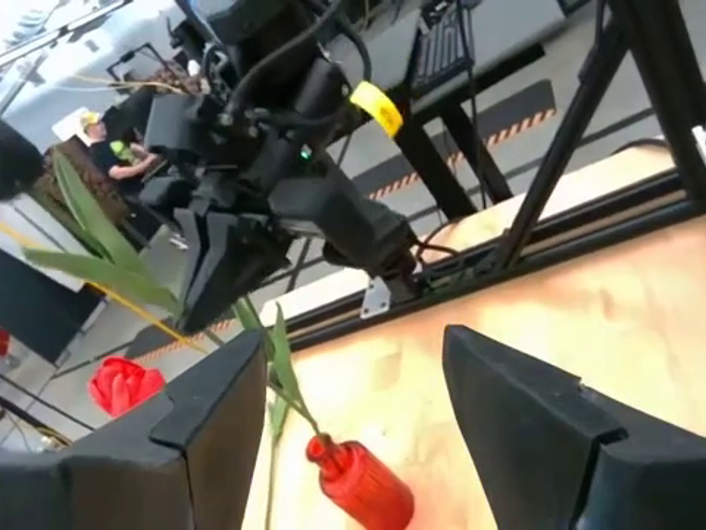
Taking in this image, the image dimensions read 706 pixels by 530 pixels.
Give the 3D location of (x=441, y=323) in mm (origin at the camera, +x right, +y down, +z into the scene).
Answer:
(118, 78, 654)

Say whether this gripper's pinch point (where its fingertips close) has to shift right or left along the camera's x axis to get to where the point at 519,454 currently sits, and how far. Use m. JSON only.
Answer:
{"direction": "right", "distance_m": 0.026}

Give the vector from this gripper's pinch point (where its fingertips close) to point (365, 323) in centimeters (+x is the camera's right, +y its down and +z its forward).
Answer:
(1.7, 6.9, 62.6)

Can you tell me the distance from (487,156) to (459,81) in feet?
2.49

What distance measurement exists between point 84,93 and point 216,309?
5.57m

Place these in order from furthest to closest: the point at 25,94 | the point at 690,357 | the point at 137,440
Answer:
1. the point at 25,94
2. the point at 690,357
3. the point at 137,440

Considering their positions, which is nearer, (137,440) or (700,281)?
(137,440)

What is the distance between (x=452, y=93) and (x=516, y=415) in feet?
3.69

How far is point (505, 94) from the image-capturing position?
318.5 centimetres

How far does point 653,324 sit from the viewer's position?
0.48 metres

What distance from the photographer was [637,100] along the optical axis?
2.31 m

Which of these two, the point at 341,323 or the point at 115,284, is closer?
the point at 115,284

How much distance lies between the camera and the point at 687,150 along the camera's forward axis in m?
0.49

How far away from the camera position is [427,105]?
44.63 inches

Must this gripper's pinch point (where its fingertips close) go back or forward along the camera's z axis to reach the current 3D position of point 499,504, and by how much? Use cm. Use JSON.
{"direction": "back", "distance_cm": 2.5}

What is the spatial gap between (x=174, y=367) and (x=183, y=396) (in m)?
3.51

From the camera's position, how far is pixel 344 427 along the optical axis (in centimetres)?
61.8

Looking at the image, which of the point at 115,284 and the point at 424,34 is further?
the point at 424,34

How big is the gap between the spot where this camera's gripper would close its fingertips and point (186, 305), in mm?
207

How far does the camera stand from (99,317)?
17.946 feet

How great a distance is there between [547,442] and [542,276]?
0.58 m

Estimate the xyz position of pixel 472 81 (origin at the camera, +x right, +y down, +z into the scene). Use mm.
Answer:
(259, -398, 1064)

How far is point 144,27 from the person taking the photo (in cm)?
486.4

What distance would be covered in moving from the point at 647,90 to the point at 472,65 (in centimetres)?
66.6

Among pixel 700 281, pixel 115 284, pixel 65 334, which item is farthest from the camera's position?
pixel 65 334

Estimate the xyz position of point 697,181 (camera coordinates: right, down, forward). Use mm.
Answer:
(347, -84, 510)

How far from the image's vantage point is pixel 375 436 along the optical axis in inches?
22.76
